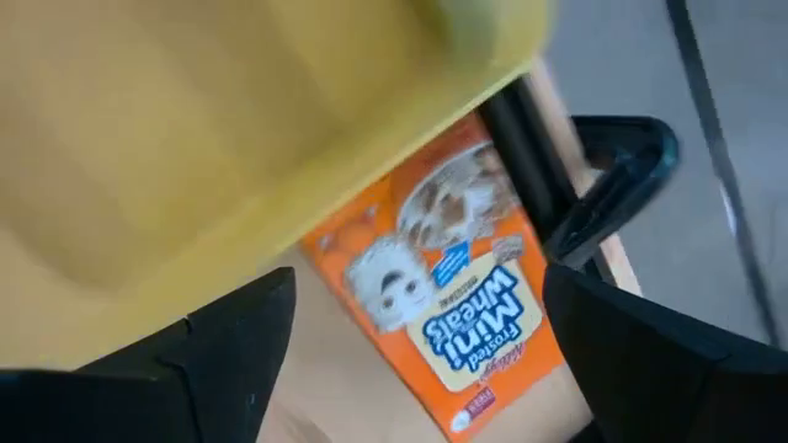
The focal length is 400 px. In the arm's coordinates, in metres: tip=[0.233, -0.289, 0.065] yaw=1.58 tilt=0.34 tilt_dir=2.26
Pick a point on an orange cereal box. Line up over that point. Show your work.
Orange cereal box: at (425, 252)
Where the gripper would land: (400, 262)
Error right in the picture ~ 0.010 m
Error up in the picture ~ 0.003 m
Picture right, in the arm's axes = (cos(yaw), sin(yaw)) = (cos(1.58), sin(1.58)) = (-0.009, 1.000)
Picture up, in the arm's axes = (-sin(yaw), cos(yaw)) = (-1.000, -0.009)
Move = error right * picture right + error up * picture up = 0.010 * (-0.009, 1.000) + 0.003 * (-1.000, -0.009) = (-0.003, 0.010) m
New position = tip + move = (0.233, -0.289) + (-0.003, 0.010) = (0.230, -0.279) m
Distance to move = sqrt((-0.003)**2 + 0.010**2) = 0.010 m
Lined up before the move (within 0.02 m)? 0.010 < 0.02, so yes
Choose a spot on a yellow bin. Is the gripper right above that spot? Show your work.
Yellow bin: at (206, 117)
Where the gripper would land: (400, 262)
Error right in the picture ~ -0.064 m
Error up in the picture ~ 0.051 m
Picture right, in the arm's axes = (cos(yaw), sin(yaw)) = (cos(1.58), sin(1.58)) = (-0.009, 1.000)
Picture up, in the arm's axes = (-sin(yaw), cos(yaw)) = (-1.000, -0.009)
Move = error right * picture right + error up * picture up = -0.064 * (-0.009, 1.000) + 0.051 * (-1.000, -0.009) = (-0.050, -0.064) m
New position = tip + move = (0.233, -0.289) + (-0.050, -0.064) = (0.183, -0.353) m
Distance to move = sqrt((-0.050)**2 + (-0.064)**2) = 0.081 m
Lined up (within 0.02 m)? 0.081 >= 0.02, so no
